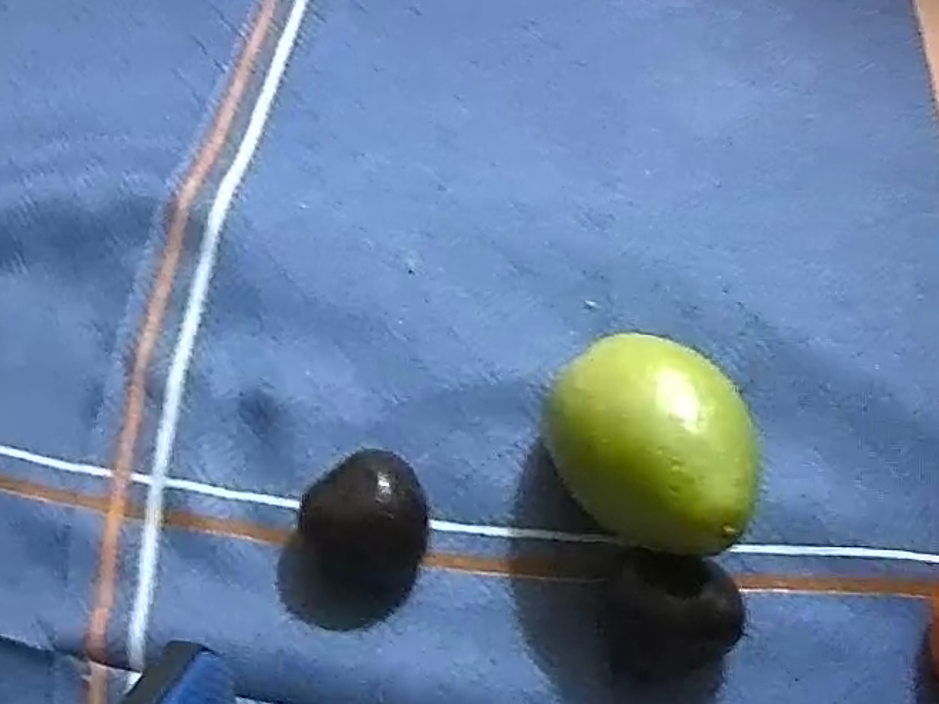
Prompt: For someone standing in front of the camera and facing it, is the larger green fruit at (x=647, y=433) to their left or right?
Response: Left.

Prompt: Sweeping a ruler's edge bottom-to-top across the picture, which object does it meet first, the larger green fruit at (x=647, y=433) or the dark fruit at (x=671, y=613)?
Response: The dark fruit.

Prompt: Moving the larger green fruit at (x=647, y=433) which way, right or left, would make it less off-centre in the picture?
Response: Left.

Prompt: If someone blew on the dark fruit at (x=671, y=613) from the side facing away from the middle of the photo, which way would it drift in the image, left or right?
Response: Left.

